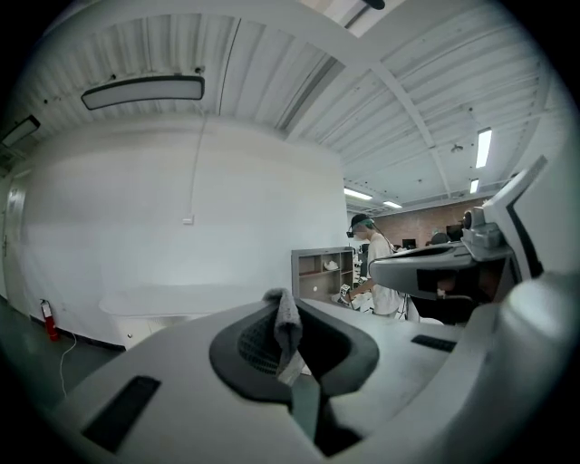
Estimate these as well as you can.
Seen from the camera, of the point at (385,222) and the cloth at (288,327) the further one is the point at (385,222).
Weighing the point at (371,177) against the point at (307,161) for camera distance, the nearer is the point at (307,161).
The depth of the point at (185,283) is 1.03 m.
